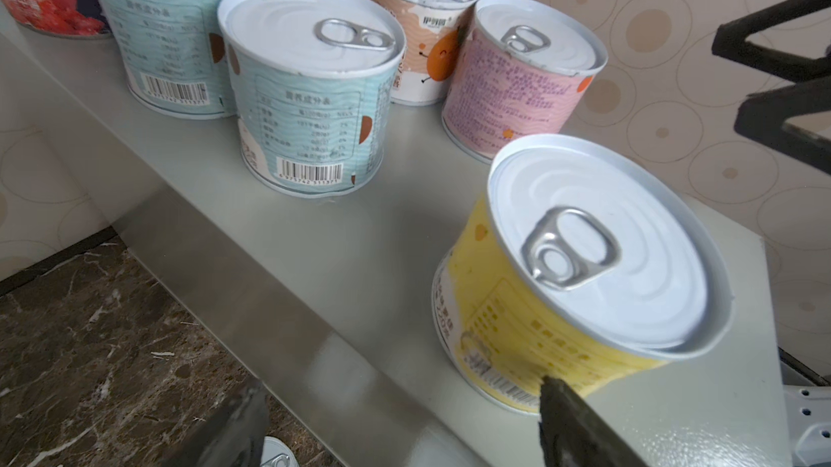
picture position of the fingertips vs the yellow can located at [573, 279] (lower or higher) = Lower.
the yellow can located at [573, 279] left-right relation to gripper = Right.
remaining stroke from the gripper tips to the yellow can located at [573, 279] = 1 centimeter.
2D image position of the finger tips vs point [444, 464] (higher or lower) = Higher.
